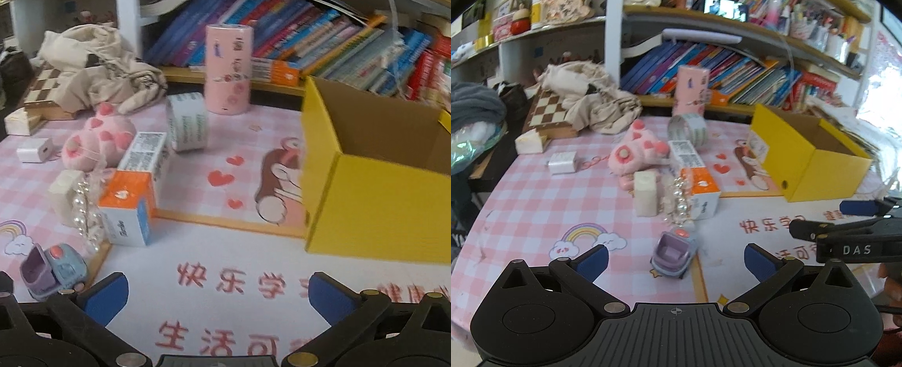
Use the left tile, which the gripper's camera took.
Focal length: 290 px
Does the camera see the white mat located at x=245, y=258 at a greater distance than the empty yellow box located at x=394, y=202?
yes
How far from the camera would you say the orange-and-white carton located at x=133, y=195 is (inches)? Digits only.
10.4
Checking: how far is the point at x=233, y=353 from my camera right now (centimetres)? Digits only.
20.1
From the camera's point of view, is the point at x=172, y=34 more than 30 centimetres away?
yes
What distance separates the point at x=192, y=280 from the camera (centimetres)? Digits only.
25.5
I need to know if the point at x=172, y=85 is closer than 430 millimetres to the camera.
no
